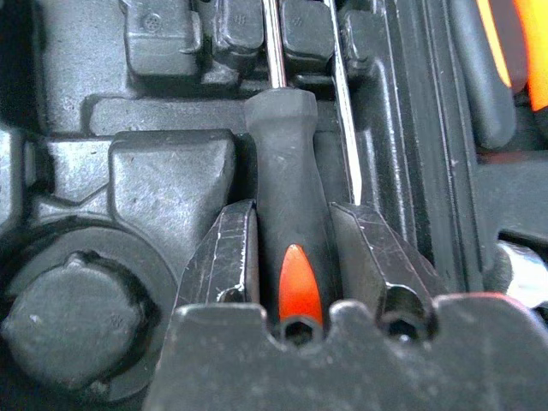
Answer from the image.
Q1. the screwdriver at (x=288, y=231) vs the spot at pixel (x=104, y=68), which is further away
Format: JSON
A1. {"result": "spot at pixel (x=104, y=68)"}

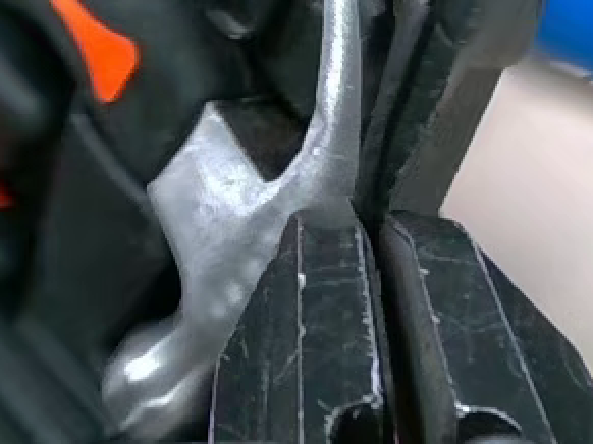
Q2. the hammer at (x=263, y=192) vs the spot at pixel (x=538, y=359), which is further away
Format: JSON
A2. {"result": "hammer at (x=263, y=192)"}

